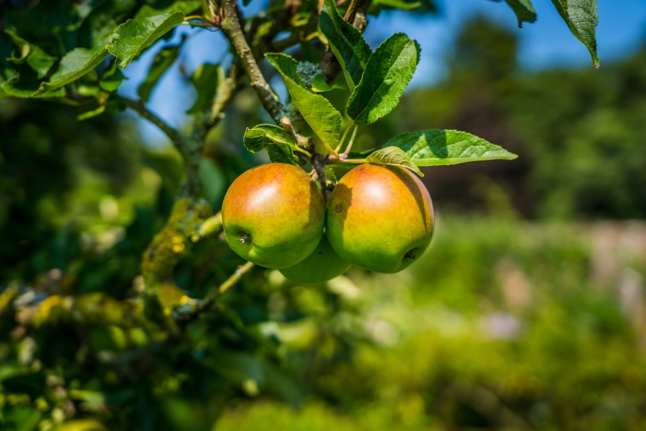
**Question:** Please report the distance between the lens and the green leaf at 446,147. In meters, please.
**Answer:** 0.437 m

**Question:** The pair of apple at 333,229 is how far from the camera? In meters, please.
**Answer:** 0.440 m

**Question:** At what distance from the camera does point 362,259 appear? In meters, please.
**Answer:** 0.432 m

**Question:** What's the 3D distance the pair of apple at 333,229 to the apple at 380,218? In meters, please.
**Answer:** 0.032 m

**Question:** From this vantage point, how far off is point 314,213? In meters, please.
**Answer:** 0.429 m

**Question:** Tell me how far into the scene the apple at 380,218 sits, measured from the camera. In meters, please.
**Answer:** 0.429 m

**Question:** distance camera point 244,202
In meters, please.
**Answer:** 0.426 m

